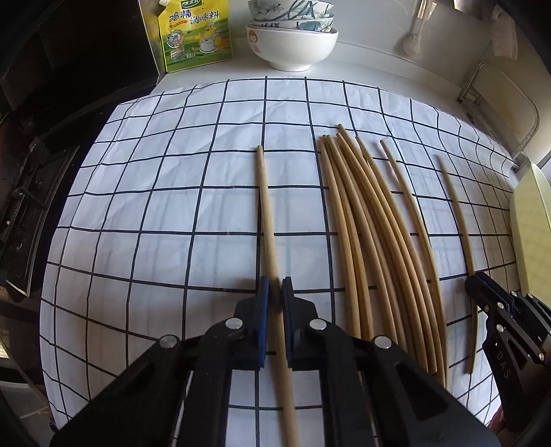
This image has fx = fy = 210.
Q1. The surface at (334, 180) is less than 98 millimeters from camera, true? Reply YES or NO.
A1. NO

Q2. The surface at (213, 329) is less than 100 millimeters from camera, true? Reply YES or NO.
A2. YES

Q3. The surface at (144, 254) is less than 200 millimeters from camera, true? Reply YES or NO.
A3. YES

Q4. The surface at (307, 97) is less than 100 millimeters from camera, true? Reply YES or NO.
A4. NO

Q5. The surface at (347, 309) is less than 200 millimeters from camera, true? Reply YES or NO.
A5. YES

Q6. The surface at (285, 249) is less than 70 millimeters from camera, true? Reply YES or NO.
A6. NO

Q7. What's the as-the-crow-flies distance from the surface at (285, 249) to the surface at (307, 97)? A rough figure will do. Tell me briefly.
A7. ~179 millimeters

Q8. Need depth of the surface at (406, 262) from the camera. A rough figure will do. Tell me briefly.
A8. About 131 millimeters.

